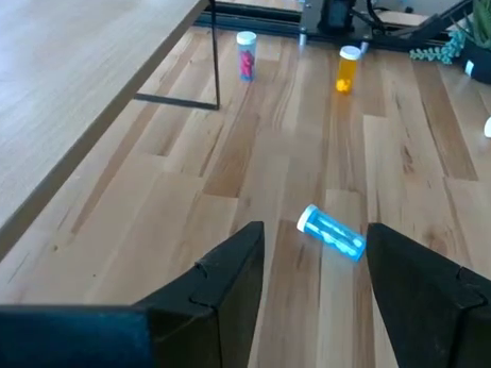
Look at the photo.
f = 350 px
I need to center on the white ribbed cap at (247, 37). Shift left or right? Answer in a sentence. -> Measured against the claw, the white ribbed cap at (247, 37) lies left.
how much further forward from the gripper tips to the light blue bottle at (317, 224)
[centimetres] Answer in a sentence. -> The along-axis distance from the fingertips to the light blue bottle at (317, 224) works out to 18.6 cm.
Report the distance the white ribbed cap at (247, 37) lies ahead of the fingertips along the gripper's heading. [centimetres] Answer in a sentence. -> The remaining forward travel before the fingers are even with the white ribbed cap at (247, 37) is 41.1 cm.
